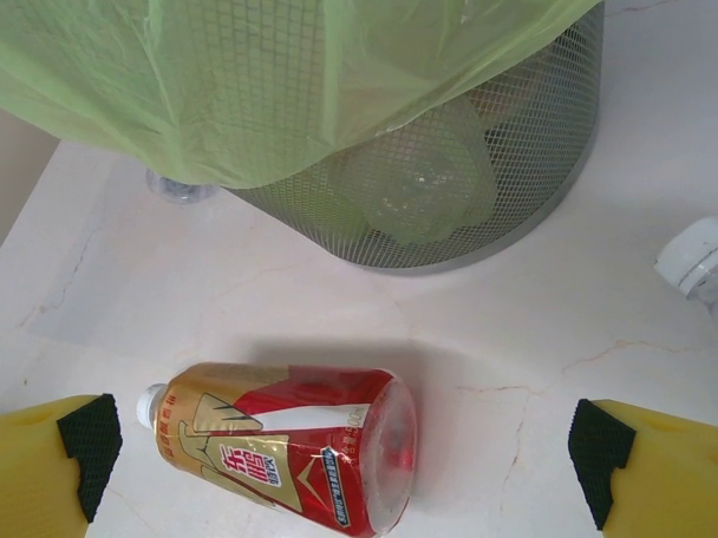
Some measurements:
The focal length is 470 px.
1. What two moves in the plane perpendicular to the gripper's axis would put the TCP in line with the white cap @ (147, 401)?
Left by 126 millimetres; down by 147 millimetres
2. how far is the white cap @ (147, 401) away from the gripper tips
About 247 millimetres
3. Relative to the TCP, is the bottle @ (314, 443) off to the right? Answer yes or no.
No
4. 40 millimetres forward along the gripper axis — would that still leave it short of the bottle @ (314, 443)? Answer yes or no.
Yes
